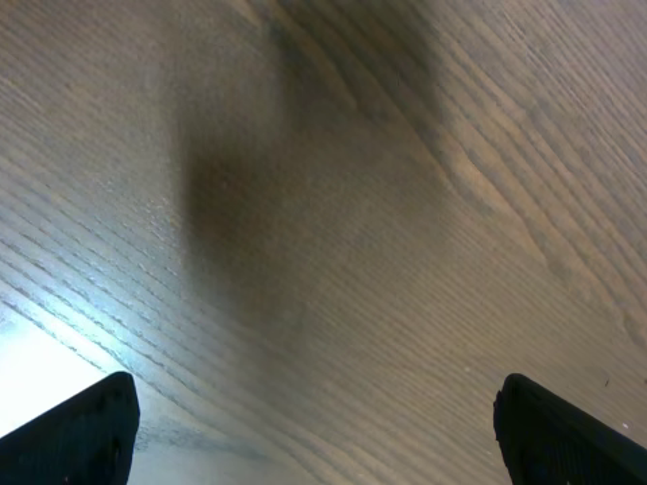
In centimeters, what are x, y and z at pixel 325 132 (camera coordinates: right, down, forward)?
(0.1, -5.8, 23.2)

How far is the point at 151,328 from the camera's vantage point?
210mm

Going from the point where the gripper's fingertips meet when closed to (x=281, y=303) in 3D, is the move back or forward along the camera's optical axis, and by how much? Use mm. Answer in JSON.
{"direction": "forward", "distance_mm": 134}

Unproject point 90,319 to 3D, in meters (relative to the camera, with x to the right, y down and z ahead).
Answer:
(-0.109, 0.036, 0.201)

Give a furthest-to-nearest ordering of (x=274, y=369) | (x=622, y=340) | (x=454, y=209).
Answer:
(x=622, y=340), (x=454, y=209), (x=274, y=369)

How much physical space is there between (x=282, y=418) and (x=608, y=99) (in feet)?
0.95

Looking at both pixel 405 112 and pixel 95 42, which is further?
pixel 405 112

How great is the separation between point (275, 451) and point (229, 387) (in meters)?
0.04

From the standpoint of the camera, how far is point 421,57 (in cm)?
24.8

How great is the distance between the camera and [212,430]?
0.22 meters

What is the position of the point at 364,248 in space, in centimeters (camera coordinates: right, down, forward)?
(2.2, 0.3, 24.3)

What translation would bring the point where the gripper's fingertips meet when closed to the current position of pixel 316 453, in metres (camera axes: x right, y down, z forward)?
(-0.001, 0.082, 0.145)

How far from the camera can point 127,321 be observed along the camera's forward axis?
0.21 m

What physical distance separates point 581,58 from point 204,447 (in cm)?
32.5

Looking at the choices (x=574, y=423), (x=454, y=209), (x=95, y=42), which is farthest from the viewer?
(x=454, y=209)

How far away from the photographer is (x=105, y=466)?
0.274ft

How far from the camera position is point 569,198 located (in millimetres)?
287

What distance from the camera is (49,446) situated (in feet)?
0.22

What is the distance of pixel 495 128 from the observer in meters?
0.27

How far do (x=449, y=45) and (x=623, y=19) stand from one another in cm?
13.8

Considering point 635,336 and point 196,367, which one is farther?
point 635,336

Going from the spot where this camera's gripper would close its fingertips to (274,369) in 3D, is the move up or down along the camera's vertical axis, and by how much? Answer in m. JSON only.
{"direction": "down", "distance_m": 0.033}

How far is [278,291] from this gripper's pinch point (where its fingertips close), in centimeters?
13.5

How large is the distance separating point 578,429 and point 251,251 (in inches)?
6.84

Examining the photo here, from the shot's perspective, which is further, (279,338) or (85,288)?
(279,338)

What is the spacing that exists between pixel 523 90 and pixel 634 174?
107mm

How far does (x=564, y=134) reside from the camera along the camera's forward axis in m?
0.28
